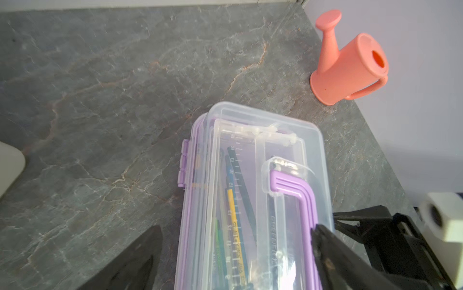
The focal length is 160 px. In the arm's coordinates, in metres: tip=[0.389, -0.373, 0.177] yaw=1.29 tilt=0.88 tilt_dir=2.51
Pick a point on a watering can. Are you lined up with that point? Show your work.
Watering can: at (352, 68)
Going straight down, the gripper lands at: (190, 217)
Offset right in the picture ~ 0.280 m
Offset up in the picture ~ 0.252 m
Picture right, in the arm's axes = (cos(yaw), sin(yaw)) = (cos(1.29), sin(1.29)) = (0.277, 0.961)
Picture up, in the arm's axes = (-sin(yaw), cos(yaw)) = (-0.961, 0.277)
Move = offset right * picture right + offset up * picture up = 0.280 * (0.277, 0.961) + 0.252 * (-0.961, 0.277) = (-0.165, 0.339) m
Target = tip + move = (0.389, -0.373) + (-0.165, 0.339) = (0.224, -0.034) m
Distance to move = sqrt((-0.165)**2 + 0.339**2) = 0.377 m
Lined up (within 0.02 m)? 0.377 >= 0.02, so no
